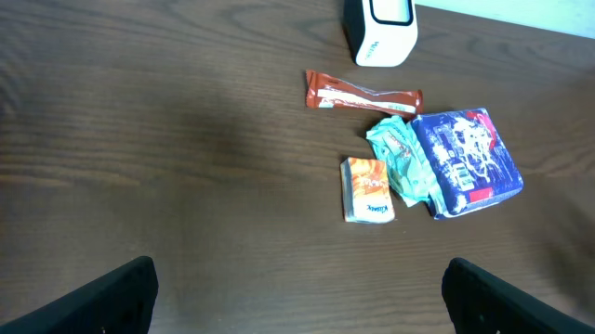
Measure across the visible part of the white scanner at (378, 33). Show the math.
Real size ≈ 10.2 cm
Endpoints: (346, 33), (416, 33)
Size in the image = 416 − 346 = 70 px
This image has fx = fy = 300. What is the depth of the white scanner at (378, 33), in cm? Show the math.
Depth = focal length × real size / size in the image = 300 × 10.2 / 70 = 43.7 cm
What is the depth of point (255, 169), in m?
0.346
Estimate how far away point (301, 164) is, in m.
0.365
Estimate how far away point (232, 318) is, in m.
0.283
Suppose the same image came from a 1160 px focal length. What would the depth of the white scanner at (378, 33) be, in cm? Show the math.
Depth = focal length × real size / size in the image = 1160 × 10.2 / 70 = 169.0 cm
